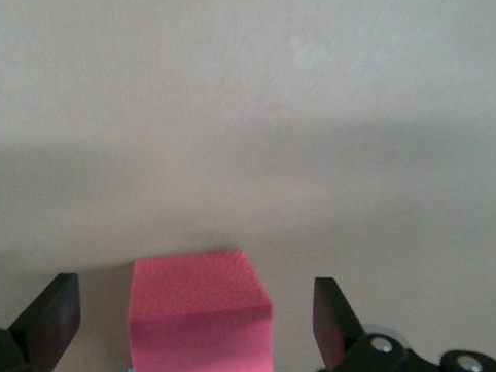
> How should I move — left/right, up/down — so the gripper aims at the pink block at pixel (200, 317)? I need it in cm.
0.2 cm to the right, then 0.4 cm down.
